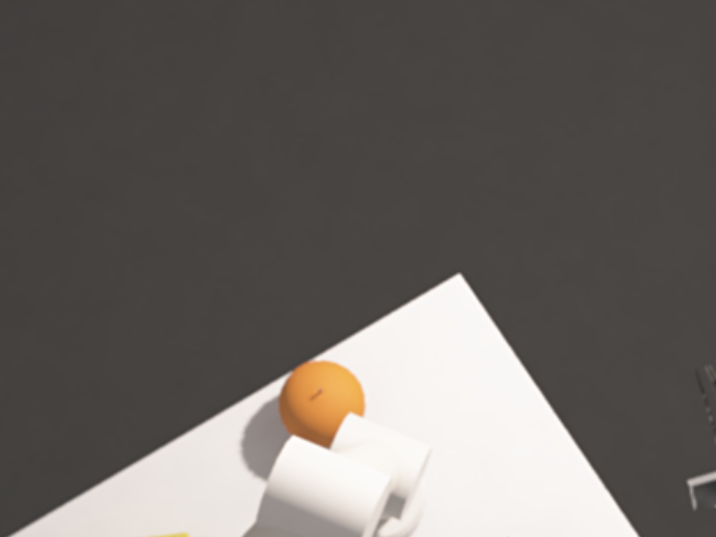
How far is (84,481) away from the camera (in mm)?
2291

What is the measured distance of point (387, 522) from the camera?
1.36 meters

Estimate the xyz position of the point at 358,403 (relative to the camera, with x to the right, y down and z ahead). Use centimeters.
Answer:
(0.0, 11.4, 137.7)

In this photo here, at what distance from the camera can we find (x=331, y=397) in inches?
53.72

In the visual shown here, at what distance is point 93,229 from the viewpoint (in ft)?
7.97

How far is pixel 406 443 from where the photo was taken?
1.27 meters

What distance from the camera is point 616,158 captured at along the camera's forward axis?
2459mm

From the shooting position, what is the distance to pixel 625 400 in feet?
7.62

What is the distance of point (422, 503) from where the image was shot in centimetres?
136.6

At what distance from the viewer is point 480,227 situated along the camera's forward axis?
7.943 feet
